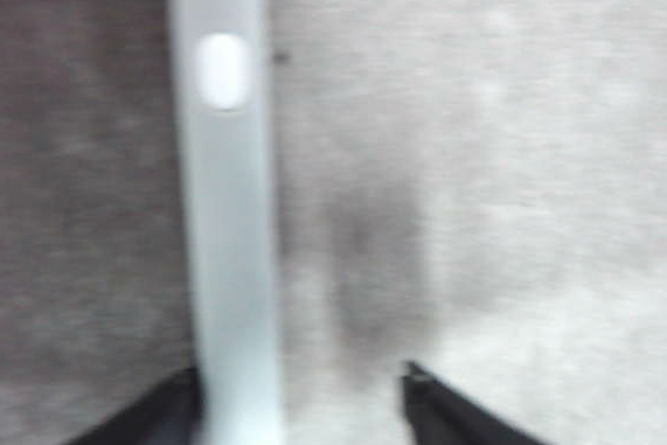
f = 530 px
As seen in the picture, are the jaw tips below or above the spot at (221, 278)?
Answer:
Below
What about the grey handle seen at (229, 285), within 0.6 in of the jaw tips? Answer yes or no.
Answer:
No
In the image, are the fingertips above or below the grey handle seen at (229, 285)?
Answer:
Below
